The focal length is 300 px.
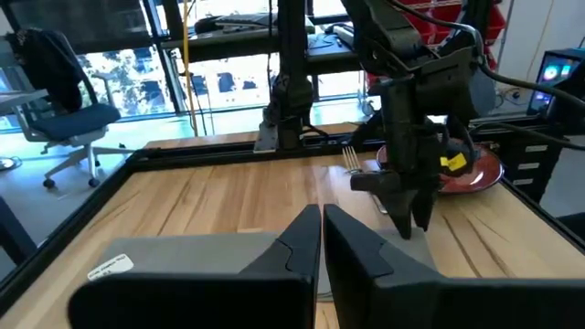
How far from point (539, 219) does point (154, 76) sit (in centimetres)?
357.7

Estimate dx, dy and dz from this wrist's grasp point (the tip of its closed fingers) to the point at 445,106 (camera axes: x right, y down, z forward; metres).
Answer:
(0.159, -0.087, 0.221)

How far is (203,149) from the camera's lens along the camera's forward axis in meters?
0.733

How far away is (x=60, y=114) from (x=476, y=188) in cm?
302.1

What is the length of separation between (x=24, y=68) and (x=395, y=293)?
3.040m

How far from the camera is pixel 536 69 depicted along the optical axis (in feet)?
8.694

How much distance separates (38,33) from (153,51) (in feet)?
3.400

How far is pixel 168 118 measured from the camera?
3452 mm

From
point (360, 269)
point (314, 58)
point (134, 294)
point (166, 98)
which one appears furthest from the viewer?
point (166, 98)

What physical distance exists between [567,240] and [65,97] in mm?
3101

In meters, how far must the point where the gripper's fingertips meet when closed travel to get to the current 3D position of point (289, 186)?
0.469

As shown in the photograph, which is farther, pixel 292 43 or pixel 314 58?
pixel 314 58

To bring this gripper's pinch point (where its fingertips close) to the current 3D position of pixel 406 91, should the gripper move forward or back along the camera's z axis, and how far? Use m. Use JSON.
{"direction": "forward", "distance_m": 0.245}

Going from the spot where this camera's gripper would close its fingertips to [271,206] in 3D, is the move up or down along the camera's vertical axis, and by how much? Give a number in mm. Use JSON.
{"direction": "down", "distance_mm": 52}

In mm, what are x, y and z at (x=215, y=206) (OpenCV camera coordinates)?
(-145, 73, 539)

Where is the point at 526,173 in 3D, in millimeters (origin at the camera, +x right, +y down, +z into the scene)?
(569, 15, 722)

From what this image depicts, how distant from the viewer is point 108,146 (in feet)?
9.324

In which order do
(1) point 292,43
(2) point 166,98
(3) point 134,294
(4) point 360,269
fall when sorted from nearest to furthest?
(3) point 134,294 < (4) point 360,269 < (1) point 292,43 < (2) point 166,98

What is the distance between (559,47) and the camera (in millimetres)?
2544

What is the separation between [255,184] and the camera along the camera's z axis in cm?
59.4

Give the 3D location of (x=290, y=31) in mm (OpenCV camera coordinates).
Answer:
(-9, -247, 538)

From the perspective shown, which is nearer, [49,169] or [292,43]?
[292,43]

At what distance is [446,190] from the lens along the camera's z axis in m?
0.500

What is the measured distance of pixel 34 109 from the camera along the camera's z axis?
2.351 m

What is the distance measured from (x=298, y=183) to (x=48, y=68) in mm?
2661

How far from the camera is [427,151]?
356 mm

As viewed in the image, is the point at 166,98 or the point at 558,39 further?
the point at 166,98
